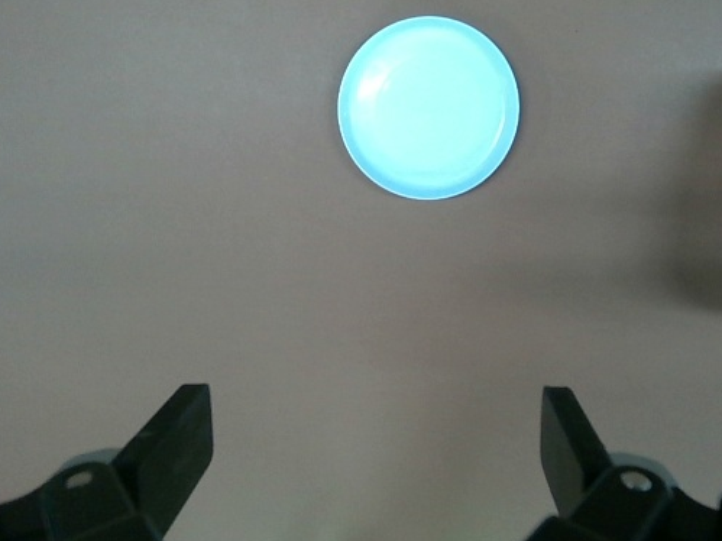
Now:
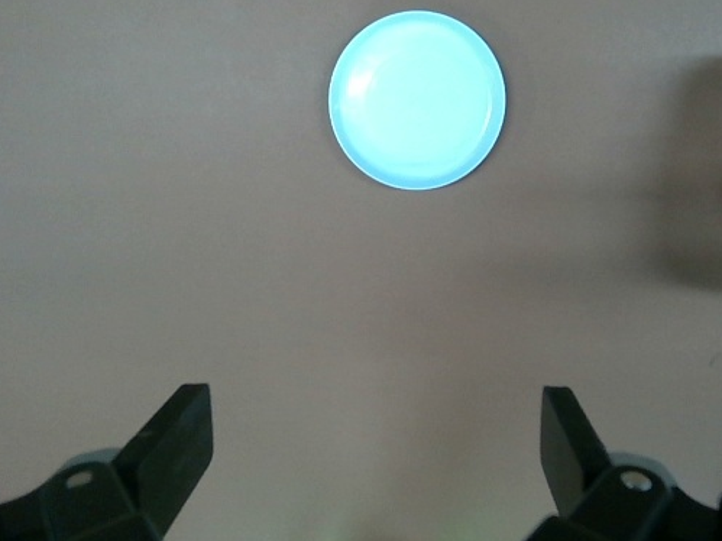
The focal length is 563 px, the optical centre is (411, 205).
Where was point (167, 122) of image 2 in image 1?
[174, 122]
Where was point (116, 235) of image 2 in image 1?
[120, 234]
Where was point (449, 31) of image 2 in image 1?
[463, 37]
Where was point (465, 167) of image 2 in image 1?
[476, 177]
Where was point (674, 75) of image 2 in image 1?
[696, 90]
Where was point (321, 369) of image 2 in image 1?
[322, 378]
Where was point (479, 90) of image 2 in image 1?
[492, 99]
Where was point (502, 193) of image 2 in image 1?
[513, 205]
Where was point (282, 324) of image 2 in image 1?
[284, 331]
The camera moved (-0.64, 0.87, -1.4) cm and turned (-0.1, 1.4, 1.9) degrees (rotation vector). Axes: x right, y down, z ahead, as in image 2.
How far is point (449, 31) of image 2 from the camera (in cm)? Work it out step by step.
Same point in image 1: (463, 37)
Lens distortion: small
Without the rotation = (463, 37) rotated by (0.1, -1.4, -1.9) degrees = (444, 35)
Parallax in x = 444 - 449 = -5 px, too small to triangulate
Depth by eye: about 58.2 cm
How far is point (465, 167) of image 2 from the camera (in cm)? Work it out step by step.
Same point in image 1: (476, 177)
Lens distortion: small
Without the rotation = (476, 177) rotated by (0.1, -1.4, -1.9) degrees = (461, 174)
Parallax in y = 174 - 167 = 7 px, too small to triangulate
Depth by eye: about 60.4 cm
